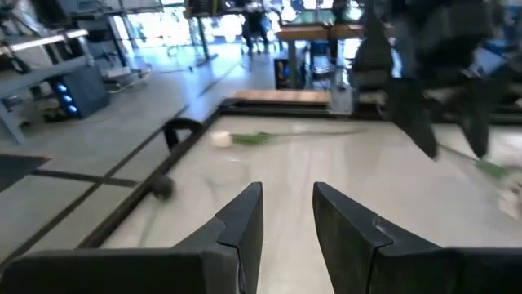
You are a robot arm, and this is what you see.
Q1. Is the white-headed flower on the left or right of the gripper as seen in the photo?
A1. left

Q2. How far does the hand need to go straight ahead to be even with the white-headed flower? I need it in millimetres.
A2. 425 mm

